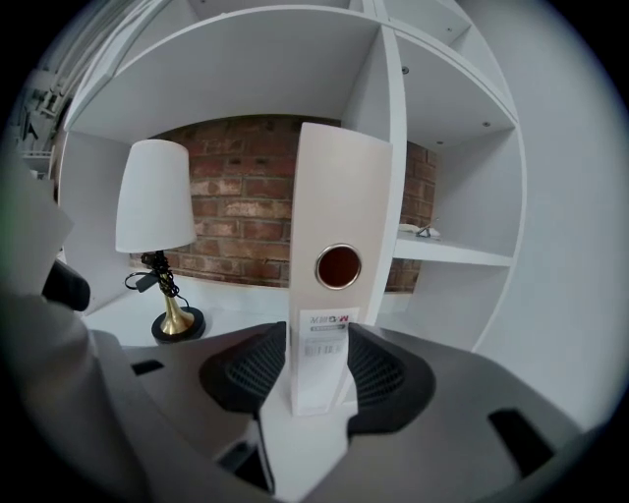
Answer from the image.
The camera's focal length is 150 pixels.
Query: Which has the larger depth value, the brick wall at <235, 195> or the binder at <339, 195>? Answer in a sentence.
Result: Of the brick wall at <235, 195> and the binder at <339, 195>, the camera is farther from the brick wall.
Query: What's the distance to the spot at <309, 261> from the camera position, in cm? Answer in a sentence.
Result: The depth of the spot at <309, 261> is 9 cm.
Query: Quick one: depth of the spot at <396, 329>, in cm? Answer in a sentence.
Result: In this image, the depth of the spot at <396, 329> is roughly 33 cm.
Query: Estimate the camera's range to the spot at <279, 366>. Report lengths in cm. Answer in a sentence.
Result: Seen from the camera, the spot at <279, 366> lies at a depth of 8 cm.
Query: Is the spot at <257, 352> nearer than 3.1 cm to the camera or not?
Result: nope
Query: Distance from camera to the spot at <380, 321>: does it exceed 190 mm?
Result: yep
